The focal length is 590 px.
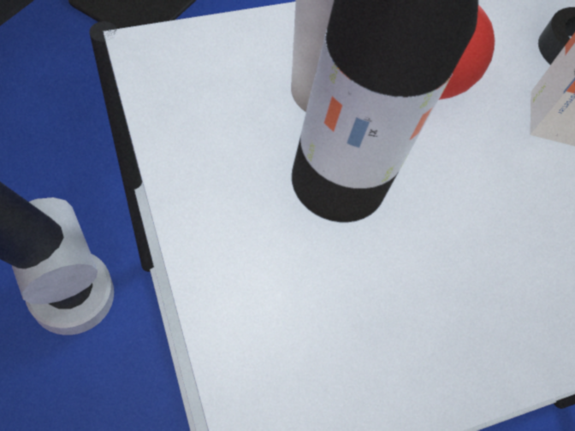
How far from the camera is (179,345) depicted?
0.50 metres

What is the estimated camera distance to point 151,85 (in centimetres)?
38.3

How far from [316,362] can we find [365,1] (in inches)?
7.11

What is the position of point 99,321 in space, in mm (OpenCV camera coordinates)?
(-227, 128, 699)

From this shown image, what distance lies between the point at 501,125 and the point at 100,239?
535 mm

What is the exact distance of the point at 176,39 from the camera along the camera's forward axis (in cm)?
40.5

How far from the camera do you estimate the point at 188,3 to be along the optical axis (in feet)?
3.18

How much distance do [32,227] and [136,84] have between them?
0.703 ft

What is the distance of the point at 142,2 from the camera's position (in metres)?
0.96

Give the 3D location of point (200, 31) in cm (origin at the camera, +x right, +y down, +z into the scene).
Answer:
(-6.1, -13.0, 41.1)

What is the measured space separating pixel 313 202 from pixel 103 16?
73.5 centimetres

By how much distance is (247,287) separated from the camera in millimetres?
324

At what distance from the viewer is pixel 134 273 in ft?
2.43

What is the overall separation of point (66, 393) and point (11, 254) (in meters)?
0.22

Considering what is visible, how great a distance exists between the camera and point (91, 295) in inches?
26.96

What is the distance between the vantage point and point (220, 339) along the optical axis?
0.31 meters

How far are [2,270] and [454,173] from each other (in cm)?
58.3

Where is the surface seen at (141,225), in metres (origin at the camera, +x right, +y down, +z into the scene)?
(-0.159, 0.011, 0.634)
